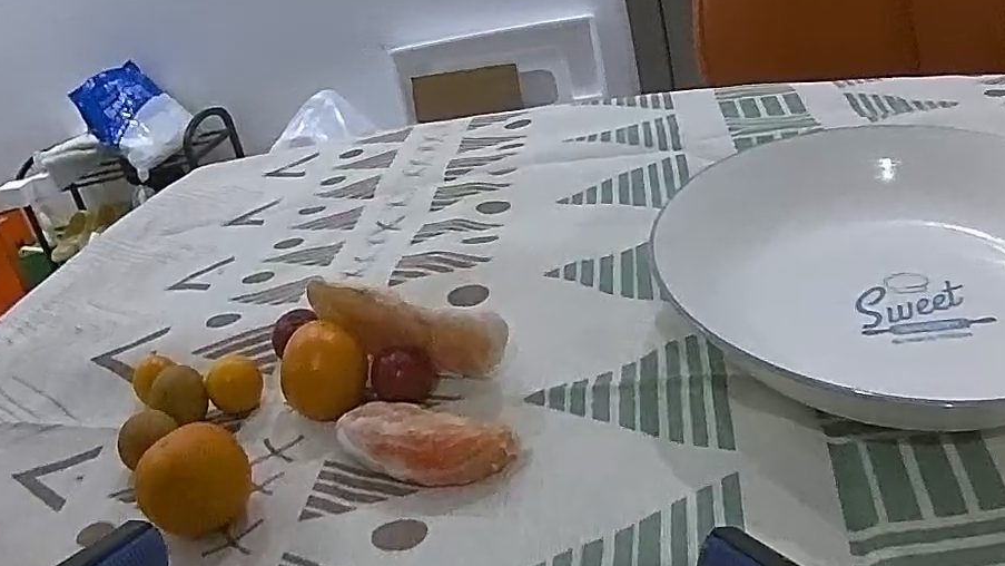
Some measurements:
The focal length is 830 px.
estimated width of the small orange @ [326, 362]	1.4 inches.
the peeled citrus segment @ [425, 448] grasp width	1.0 inches.
